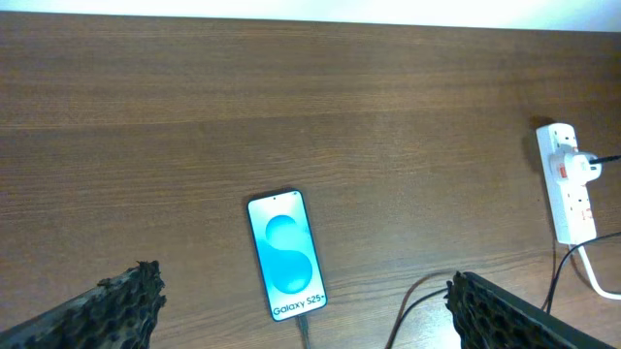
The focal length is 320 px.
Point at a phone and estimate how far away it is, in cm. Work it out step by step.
Position in the image: (277, 211)
Endpoints: (273, 194), (301, 314)
Apparent span = sqrt((301 - 273)^2 + (314 - 194)^2) = 123 px
Real span: about 15.9 cm
Distance = focal length * real span / apparent span = 320 * 15.9 / 123 = 41.4 cm
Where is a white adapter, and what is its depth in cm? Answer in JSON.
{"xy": [570, 170], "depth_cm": 49.7}
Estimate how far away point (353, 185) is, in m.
0.457
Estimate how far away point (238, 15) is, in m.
0.443
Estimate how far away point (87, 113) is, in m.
0.382
